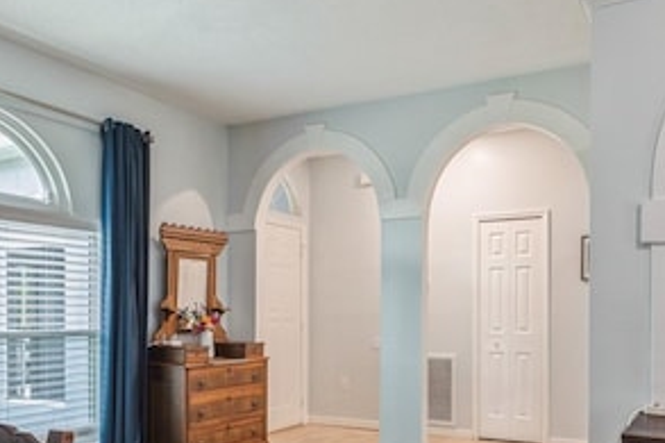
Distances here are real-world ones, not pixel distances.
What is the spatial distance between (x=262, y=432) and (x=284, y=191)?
8.44 ft

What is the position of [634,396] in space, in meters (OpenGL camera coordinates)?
(1.15, -0.66, -2.28)

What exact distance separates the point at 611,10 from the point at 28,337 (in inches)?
149

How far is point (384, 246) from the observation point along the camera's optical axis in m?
4.89

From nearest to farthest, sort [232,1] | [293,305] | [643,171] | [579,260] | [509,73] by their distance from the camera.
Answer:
[643,171] → [232,1] → [509,73] → [579,260] → [293,305]

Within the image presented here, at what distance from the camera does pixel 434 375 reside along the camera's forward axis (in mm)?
6007

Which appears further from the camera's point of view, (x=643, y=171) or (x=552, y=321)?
(x=552, y=321)

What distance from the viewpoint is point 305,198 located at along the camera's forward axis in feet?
22.8

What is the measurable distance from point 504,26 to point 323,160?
10.9ft

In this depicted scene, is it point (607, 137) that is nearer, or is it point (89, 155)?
point (607, 137)

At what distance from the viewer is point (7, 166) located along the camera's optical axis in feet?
14.2

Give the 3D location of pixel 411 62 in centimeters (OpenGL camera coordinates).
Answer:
(54, 102, -439)

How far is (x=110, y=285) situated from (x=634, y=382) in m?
3.51

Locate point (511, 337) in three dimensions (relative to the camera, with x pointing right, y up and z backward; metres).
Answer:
(1.65, -1.07, -5.64)

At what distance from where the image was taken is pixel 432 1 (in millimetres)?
3562

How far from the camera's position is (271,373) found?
6.29 metres

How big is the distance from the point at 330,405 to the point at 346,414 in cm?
21

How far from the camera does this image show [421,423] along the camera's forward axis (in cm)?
464

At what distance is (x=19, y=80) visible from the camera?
4.26 meters

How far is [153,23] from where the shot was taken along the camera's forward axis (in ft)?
12.9

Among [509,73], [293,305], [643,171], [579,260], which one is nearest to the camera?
[643,171]

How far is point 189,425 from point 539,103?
3.36m

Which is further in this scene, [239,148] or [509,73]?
[239,148]
